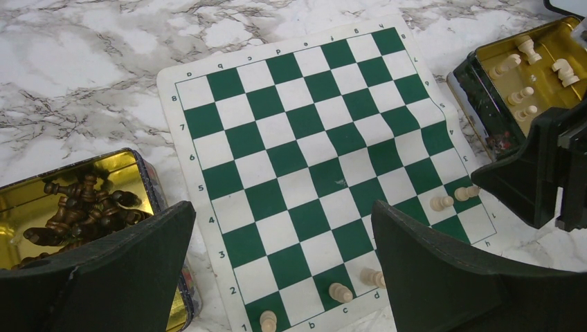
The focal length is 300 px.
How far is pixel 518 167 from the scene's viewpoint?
0.25m

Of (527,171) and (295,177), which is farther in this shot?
(295,177)

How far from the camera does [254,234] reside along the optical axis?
0.32 meters

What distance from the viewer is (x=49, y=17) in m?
0.35

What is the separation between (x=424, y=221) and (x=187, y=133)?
0.29 metres

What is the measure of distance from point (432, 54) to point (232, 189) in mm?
319

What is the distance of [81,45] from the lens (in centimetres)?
34.7

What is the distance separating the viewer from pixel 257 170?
33.3 cm

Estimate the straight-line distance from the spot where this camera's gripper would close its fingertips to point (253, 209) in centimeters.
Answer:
17.9

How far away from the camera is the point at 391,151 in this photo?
1.173 ft

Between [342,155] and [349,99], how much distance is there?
74 millimetres

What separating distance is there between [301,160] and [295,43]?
156 millimetres

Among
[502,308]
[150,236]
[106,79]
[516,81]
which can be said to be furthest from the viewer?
[516,81]

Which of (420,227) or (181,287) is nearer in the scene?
(420,227)

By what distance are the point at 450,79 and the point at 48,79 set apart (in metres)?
0.48

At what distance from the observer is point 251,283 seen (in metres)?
0.30

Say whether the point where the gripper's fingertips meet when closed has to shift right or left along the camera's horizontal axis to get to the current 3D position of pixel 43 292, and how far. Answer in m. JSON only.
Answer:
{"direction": "left", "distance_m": 0.044}

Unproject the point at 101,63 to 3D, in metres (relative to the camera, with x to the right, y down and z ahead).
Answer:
(-0.226, -0.123, 0.344)

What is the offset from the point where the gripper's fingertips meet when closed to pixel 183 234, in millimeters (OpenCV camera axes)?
(-44, 11, -14)

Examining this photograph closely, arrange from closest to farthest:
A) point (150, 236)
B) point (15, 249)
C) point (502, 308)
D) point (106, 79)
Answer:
point (502, 308) < point (150, 236) < point (15, 249) < point (106, 79)

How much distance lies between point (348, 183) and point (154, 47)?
0.925 ft

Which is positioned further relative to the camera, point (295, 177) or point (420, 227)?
point (295, 177)

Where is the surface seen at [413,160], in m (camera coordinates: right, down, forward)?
(0.141, -0.011, 0.359)

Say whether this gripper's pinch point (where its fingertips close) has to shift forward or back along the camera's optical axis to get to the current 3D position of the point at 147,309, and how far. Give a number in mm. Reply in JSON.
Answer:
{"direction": "back", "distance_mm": 47}

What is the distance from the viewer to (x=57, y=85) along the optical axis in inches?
13.07

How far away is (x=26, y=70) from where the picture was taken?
332mm

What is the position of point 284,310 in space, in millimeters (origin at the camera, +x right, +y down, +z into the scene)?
(-11, 142, 300)
